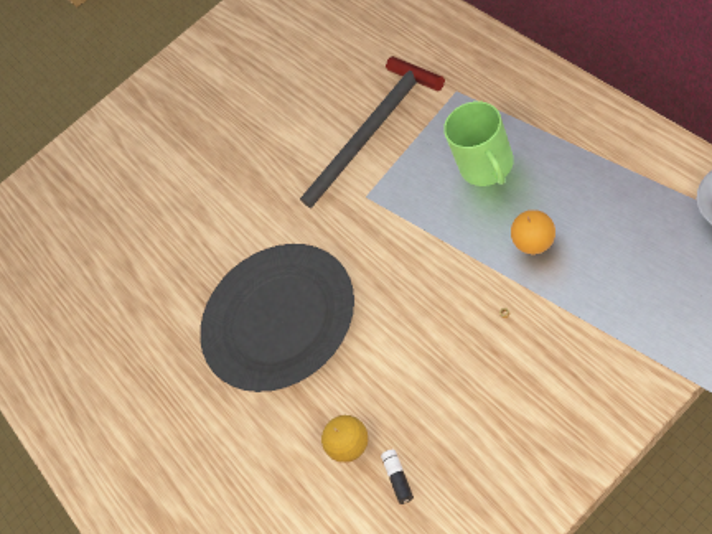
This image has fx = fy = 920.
1. Check whether the spot at pixel (345, 165) lies at a greater depth than the battery at (398, 477).
A: Yes B: No
A
2. From where this photo was taken, how far away is the spot at pixel (429, 22)?
A: 0.75 m B: 0.35 m C: 1.64 m
C
3. Find the distance between the spot at pixel (262, 383) and the battery at (398, 477).
A: 0.13 m B: 0.26 m
B
4. what depth is the mug at (475, 131) at
A: 2.54 m B: 4.48 m C: 1.44 m
C
5. What depth would a depth sensor at the camera report for the hammer at (373, 122)?
A: 1.53 m B: 0.95 m C: 2.48 m
A
6. How far away does the spot at pixel (262, 383) sit from the point where this was shot?
A: 4.70 m B: 1.36 m C: 2.53 m
B
7. For my depth test, please say which of the spot at pixel (373, 127) and the spot at pixel (503, 310) is the farther object.
A: the spot at pixel (503, 310) B: the spot at pixel (373, 127)
B
8. Can you tell how far the spot at pixel (117, 333) is from the camera?
A: 1.52 m B: 0.74 m
A
